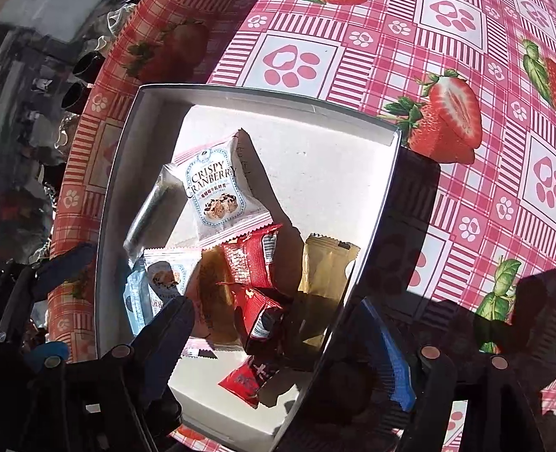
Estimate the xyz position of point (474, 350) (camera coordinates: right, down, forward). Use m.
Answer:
(0.165, 0.104, 0.154)

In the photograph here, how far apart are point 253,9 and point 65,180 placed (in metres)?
0.240

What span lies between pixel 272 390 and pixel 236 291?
107 mm

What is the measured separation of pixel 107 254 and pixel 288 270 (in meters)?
0.167

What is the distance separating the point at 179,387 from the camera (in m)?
0.221

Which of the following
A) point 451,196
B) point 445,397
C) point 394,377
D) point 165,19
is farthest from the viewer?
point 165,19

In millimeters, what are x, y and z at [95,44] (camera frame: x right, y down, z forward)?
(-676, -681, 614)

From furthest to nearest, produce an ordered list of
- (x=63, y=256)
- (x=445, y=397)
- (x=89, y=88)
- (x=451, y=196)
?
(x=89, y=88), (x=451, y=196), (x=63, y=256), (x=445, y=397)

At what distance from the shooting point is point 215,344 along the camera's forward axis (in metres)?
0.196

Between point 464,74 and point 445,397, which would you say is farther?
point 464,74

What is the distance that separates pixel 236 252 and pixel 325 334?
0.271 feet

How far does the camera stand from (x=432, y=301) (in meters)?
0.165

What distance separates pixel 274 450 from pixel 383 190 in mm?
226

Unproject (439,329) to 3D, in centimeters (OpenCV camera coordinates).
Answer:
(12.5, 7.9, 16.3)

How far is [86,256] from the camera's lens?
0.152 meters

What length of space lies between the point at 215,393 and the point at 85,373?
0.188 m

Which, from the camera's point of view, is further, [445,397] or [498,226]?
[498,226]

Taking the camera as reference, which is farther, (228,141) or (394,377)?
(228,141)

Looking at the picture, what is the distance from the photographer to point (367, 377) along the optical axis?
0.582ft

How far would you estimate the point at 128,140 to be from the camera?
190 millimetres

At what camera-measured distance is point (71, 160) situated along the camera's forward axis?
175 mm

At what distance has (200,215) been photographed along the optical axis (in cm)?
18.1

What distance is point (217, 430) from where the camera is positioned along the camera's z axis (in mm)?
190
